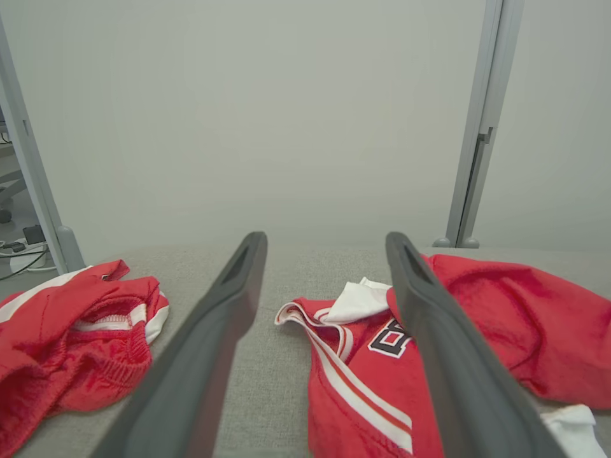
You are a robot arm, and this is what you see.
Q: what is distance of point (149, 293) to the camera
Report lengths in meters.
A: 0.326 meters
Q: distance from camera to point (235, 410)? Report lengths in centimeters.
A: 22.9 centimeters
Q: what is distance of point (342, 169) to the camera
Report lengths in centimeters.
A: 68.6 centimeters
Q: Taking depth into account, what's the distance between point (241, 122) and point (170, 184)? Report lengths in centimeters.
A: 23.3 centimeters
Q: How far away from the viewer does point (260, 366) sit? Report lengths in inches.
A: 10.3 inches
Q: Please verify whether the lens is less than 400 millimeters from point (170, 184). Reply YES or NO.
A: NO
